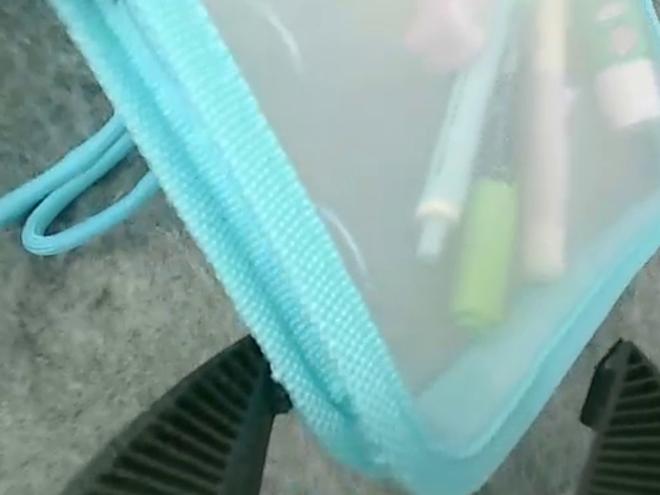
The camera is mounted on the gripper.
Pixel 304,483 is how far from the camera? The distance between the lens and pixel 304,483 is 198mm.
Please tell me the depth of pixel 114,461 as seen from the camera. Relative to the camera, pixel 114,461 sits at a depth of 88mm.
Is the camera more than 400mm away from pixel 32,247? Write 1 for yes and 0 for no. 0
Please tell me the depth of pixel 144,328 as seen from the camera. Looking through the camera, pixel 144,328 is about 196mm away.
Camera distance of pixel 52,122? The depth at pixel 52,122 is 199mm.
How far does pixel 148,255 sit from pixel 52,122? The estimated distance from pixel 148,255 to pixel 52,122 is 53mm.
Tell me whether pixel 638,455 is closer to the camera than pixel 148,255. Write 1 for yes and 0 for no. 1
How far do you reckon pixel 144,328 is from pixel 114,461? In the real scene, pixel 144,328 and pixel 114,461 are separated by 112mm, point to point.
